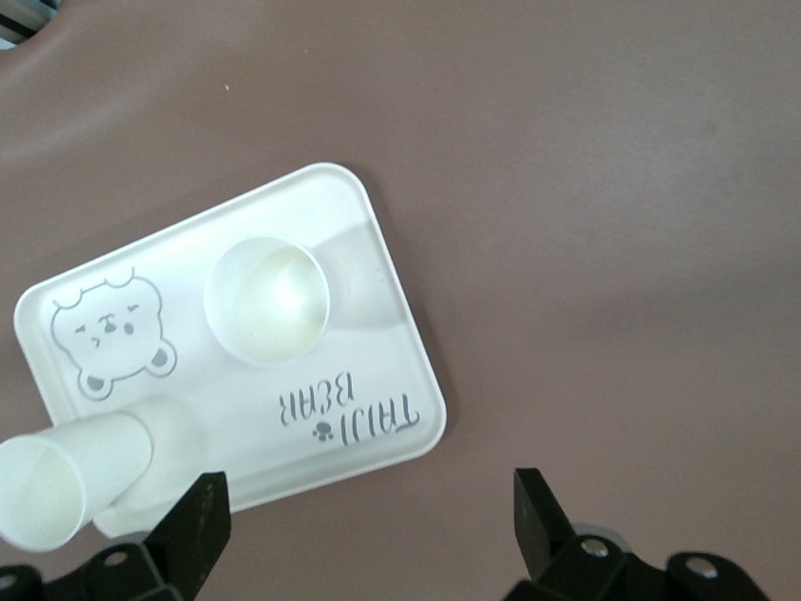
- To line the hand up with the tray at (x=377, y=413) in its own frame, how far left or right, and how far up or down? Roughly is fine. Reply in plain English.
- Move the gripper 0.01 m left and 0.05 m down.
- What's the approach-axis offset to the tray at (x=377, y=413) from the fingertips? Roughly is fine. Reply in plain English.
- 0.19 m or so.
